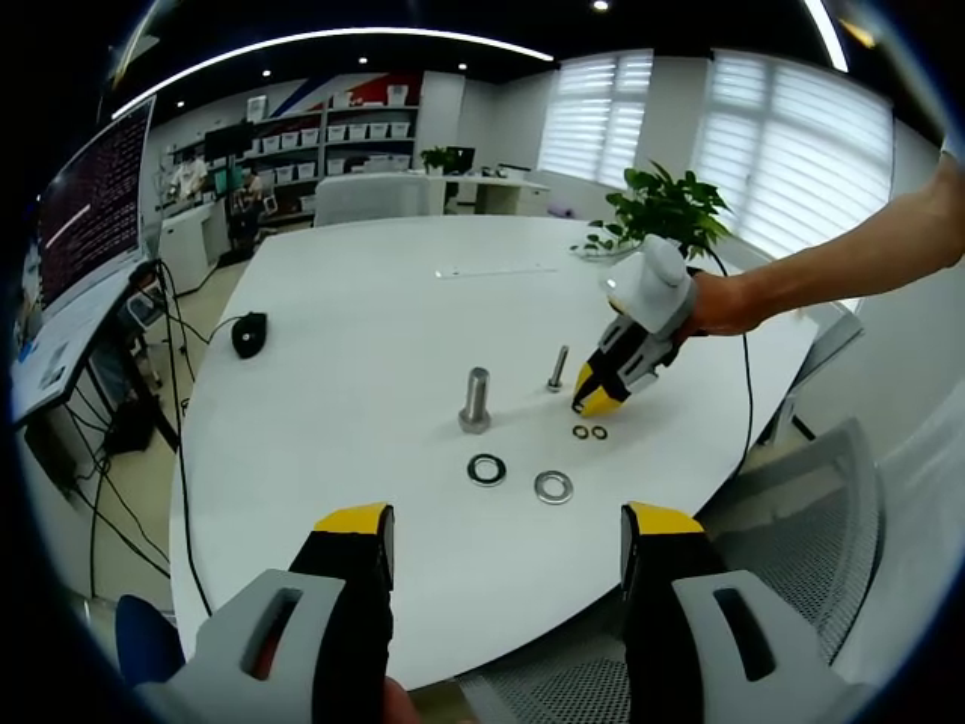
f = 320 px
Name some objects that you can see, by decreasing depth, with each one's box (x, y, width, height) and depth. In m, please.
1. white storage bin: [297, 161, 18, 18], 3.130 m
2. green potted plant: [571, 161, 159, 98], 0.750 m
3. black computer mouse: [231, 312, 36, 47], 0.349 m
4. silver metal bolt: [458, 367, 32, 67], 0.314 m

